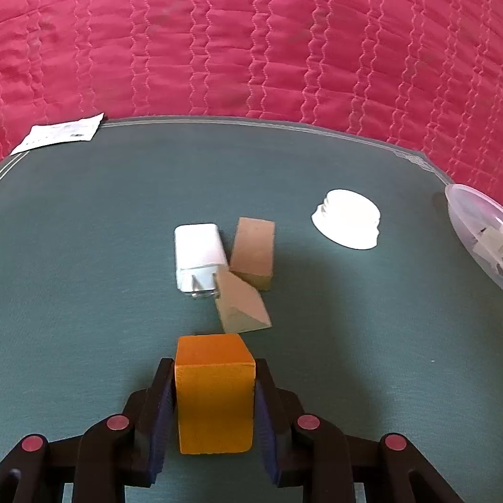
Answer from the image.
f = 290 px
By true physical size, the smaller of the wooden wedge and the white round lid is the wooden wedge.
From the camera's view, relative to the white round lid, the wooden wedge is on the left.
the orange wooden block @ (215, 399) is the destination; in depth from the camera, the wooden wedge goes closer
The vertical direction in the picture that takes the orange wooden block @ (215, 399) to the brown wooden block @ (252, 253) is up.
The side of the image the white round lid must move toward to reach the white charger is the left.
